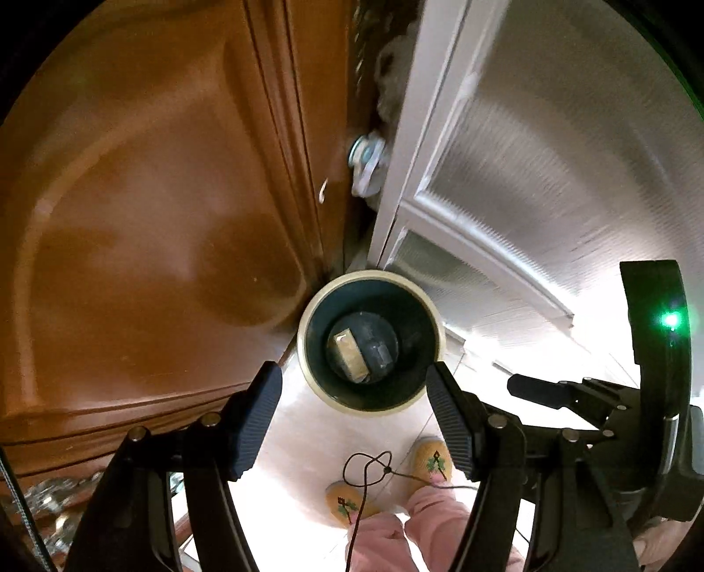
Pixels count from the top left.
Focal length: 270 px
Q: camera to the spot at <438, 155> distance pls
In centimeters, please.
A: Approx. 18.7 cm
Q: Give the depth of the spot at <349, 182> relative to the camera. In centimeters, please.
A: Approx. 29.7 cm
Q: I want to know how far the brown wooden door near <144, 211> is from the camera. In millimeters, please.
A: Approx. 83 mm
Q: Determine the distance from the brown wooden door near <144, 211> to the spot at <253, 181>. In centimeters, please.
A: Approx. 7.5 cm
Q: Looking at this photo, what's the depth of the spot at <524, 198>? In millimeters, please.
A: Approx. 171 mm
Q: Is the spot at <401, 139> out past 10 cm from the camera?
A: Yes
